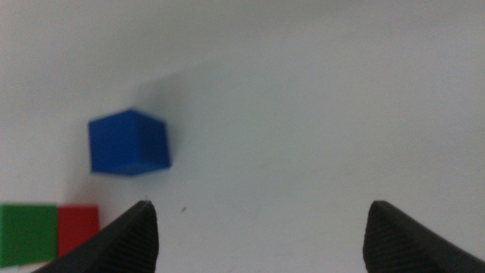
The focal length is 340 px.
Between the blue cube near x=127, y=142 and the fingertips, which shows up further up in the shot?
The blue cube near x=127, y=142.
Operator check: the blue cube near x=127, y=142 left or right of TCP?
Left.
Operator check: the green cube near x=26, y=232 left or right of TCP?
Left.
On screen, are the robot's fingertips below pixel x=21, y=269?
No.
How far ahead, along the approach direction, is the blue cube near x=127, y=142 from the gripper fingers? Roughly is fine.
18 centimeters.
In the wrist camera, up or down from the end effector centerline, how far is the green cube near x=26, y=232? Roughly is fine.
9 centimeters down.
